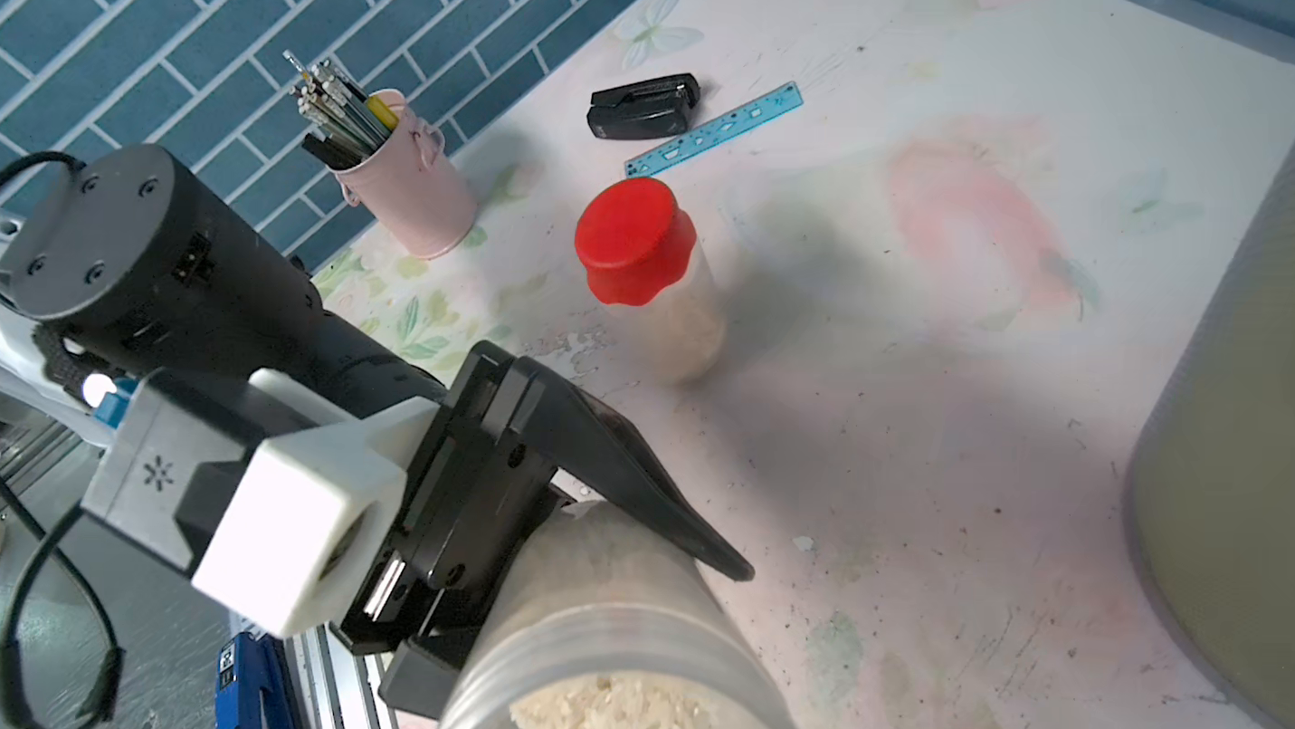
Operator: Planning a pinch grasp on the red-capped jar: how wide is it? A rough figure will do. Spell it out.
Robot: Sixty-eight millimetres
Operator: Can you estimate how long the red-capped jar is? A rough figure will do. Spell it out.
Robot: One hundred thirty-four millimetres
